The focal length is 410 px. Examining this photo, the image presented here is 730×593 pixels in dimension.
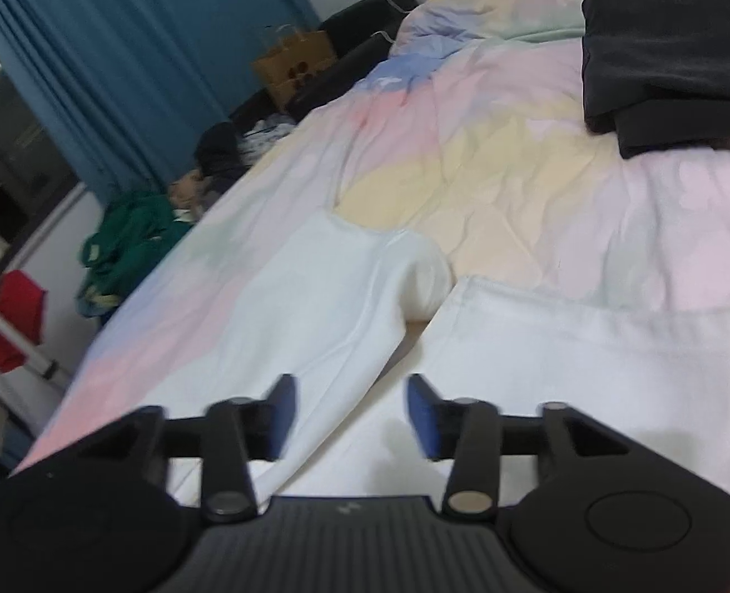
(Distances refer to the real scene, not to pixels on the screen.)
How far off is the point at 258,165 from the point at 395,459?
2.037 feet

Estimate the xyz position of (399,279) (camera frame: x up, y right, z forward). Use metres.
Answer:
(0.012, 0.025, 0.297)

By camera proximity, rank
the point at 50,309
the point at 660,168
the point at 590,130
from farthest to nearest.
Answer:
the point at 50,309
the point at 590,130
the point at 660,168

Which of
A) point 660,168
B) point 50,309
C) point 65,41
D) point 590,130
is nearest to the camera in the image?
point 660,168

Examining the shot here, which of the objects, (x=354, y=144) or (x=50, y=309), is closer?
(x=354, y=144)

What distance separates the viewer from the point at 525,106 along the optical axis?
439 mm

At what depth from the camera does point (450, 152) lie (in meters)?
0.465

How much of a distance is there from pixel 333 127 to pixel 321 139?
0.041 metres

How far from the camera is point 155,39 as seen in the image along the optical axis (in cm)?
145.8

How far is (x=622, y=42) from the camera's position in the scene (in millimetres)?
324

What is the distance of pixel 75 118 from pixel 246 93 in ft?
2.831

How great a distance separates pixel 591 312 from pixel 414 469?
5.91 inches

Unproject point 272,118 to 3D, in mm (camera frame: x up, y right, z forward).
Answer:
(841, -435, 1782)

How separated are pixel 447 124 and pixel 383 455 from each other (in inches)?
16.94

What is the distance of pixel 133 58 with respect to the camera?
1.425 meters

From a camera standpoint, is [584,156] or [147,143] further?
[147,143]

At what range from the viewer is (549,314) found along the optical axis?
0.844 ft

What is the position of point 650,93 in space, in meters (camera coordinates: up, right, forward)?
(0.191, 0.274, 0.286)

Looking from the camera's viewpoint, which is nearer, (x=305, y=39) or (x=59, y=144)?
(x=59, y=144)

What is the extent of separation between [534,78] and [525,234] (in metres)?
0.287

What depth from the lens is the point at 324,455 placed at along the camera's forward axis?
0.277 m

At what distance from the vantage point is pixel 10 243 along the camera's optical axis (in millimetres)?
1442

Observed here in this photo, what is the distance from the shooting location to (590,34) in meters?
0.381
